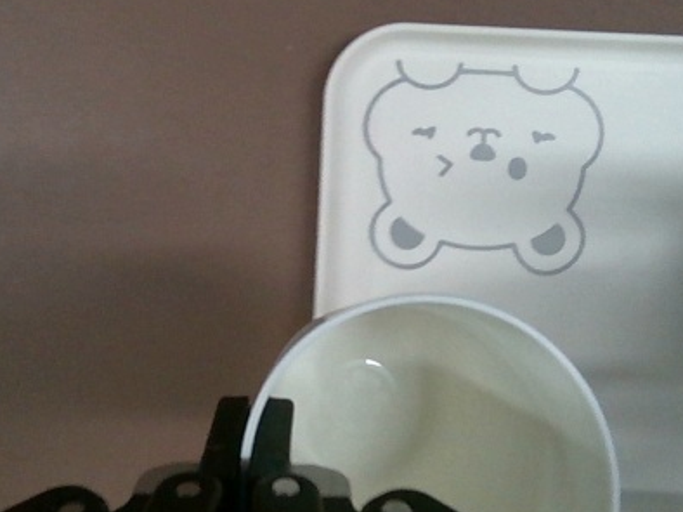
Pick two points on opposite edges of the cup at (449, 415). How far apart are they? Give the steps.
Actual span ≈ 7.7 cm
Opposite edges: (280, 357), (617, 474)
Apparent span = √((617 - 280)² + (474 - 357)²) = 357 px
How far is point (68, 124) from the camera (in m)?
0.29
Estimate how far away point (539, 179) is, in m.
0.29
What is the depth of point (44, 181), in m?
0.30
